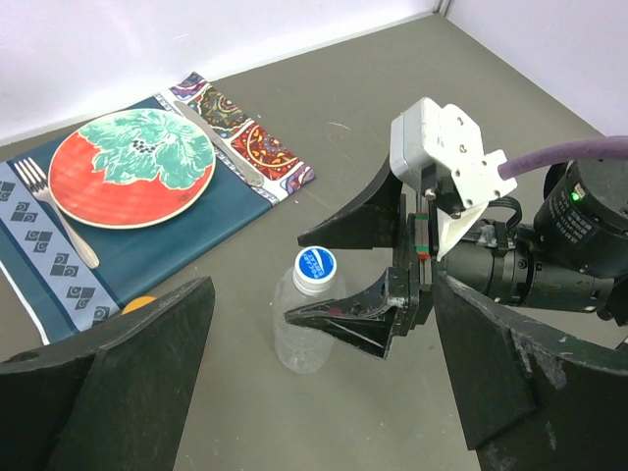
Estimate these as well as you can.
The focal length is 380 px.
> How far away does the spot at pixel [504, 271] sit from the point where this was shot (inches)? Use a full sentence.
The spot at pixel [504, 271] has a depth from the camera of 9.3 inches.
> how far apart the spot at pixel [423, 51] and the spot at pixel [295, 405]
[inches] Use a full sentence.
The actual distance between the spot at pixel [423, 51] and the spot at pixel [295, 405] is close to 28.9 inches.
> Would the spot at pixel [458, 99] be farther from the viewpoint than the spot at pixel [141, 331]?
Yes
